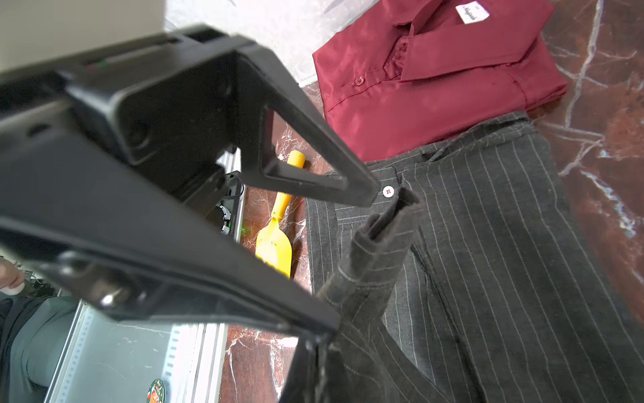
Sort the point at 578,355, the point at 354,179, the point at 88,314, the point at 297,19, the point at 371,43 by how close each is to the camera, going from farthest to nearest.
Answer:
1. the point at 88,314
2. the point at 297,19
3. the point at 371,43
4. the point at 578,355
5. the point at 354,179

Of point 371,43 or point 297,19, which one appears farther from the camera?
point 297,19

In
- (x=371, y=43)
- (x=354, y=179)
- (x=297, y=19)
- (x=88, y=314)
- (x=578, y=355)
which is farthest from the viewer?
(x=88, y=314)

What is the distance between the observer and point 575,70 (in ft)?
0.714

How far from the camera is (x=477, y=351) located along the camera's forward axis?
0.585 ft

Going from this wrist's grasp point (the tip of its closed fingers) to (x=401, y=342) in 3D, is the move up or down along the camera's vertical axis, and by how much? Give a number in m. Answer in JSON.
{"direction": "down", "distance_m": 0.074}

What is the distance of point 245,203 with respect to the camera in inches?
15.82

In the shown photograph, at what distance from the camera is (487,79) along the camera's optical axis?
223mm

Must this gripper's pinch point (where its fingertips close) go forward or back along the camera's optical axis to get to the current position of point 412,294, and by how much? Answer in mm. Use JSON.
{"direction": "forward", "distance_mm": 123}

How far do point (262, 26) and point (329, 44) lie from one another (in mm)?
138

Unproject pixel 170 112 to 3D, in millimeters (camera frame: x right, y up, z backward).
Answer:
(-47, 28, -74)

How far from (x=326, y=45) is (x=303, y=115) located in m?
0.370

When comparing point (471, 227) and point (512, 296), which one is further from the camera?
point (471, 227)

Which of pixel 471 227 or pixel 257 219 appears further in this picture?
pixel 257 219

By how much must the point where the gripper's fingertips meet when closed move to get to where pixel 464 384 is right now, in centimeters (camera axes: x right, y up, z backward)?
(12.0, -8.3, -8.3)

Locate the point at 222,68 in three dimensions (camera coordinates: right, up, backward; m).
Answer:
(-0.035, 0.049, -0.087)

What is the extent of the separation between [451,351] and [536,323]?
6.4 centimetres

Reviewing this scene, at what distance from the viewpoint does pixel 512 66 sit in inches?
8.73

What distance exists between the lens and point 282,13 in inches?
15.67

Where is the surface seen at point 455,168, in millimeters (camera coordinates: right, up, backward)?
(137, 31, -218)

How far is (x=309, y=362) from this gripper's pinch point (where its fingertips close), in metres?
0.024

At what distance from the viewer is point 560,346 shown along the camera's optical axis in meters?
0.163

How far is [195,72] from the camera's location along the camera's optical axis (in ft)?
0.251

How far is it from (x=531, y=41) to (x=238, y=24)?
43.3 cm

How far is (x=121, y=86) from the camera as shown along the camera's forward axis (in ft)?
0.198

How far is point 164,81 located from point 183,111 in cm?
1.2
